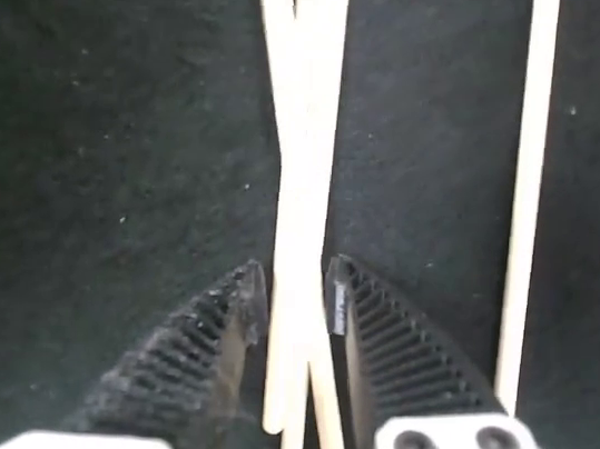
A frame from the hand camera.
- Report the depth value at point (145, 185). Report lengths in centimetres.
- Roughly 12 cm.
- how about point (301, 77), is it farther than 20 cm from the camera
- no
- How much more remote from the camera is point (77, 129) than point (107, 397) in centimetres?
- Close to 3 cm.
- how much farther is point (109, 283) compared to point (432, 328)
Report lengths in centimetres.
- Point (109, 283) is 2 cm farther back.
